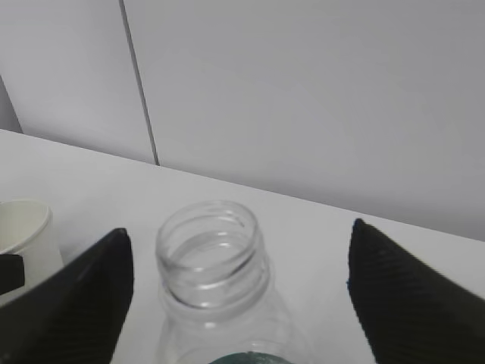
Q: What is the remaining forward travel for the fingers to reach the cream-white cup at [26, 219]? Round it. Tell me briefly.
A: Around 0.16 m forward.
Q: how far should the hand go to the side and up or down to be in front of the bottle at [251, 325]
Round it. Tell me briefly.
A: 0.01 m right and 0.15 m down should do it.
Q: How deep is the bottle at [251, 325] relative to the fingertips, in the gripper's pointing direction? Round it. Tell me briefly.
A: Still 0.10 m.
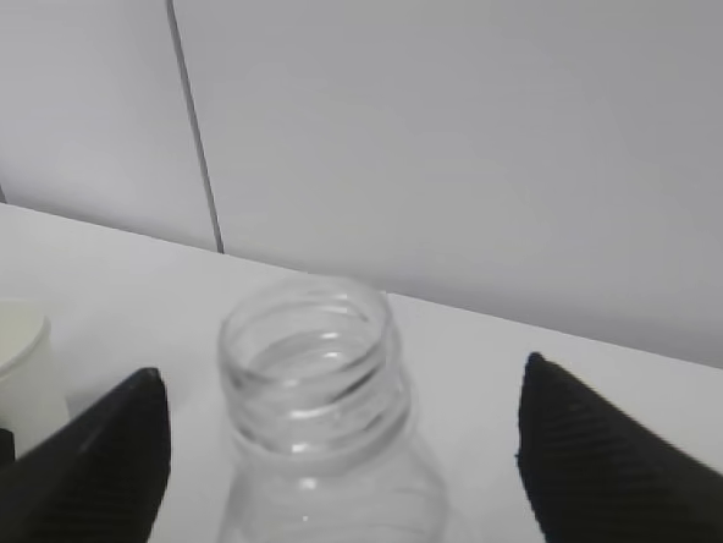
Q: What is the remaining forward travel for the fingers to reach the bottle at [340, 502]? Round it. Tell me briefly.
A: Around 0.11 m forward.
Q: how far should the hand go to the side and up or down to be in front of the bottle at [340, 502]
Round it. Tell me briefly.
A: 0.00 m left and 0.14 m down should do it.
Q: How deep is the cream-white cup at [9, 385] relative to the fingertips, in the gripper's pointing direction? Round it. Tell me briefly.
A: Still 0.11 m.
